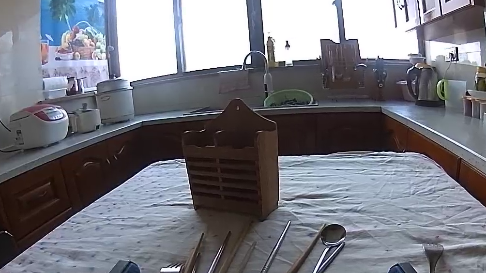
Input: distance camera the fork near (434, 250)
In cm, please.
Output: about 31.4 cm
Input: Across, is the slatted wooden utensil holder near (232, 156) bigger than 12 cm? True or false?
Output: true
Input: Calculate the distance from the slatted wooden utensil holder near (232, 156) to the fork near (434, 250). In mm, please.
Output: about 317 mm
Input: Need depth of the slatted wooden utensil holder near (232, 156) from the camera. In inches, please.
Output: about 18.0 in
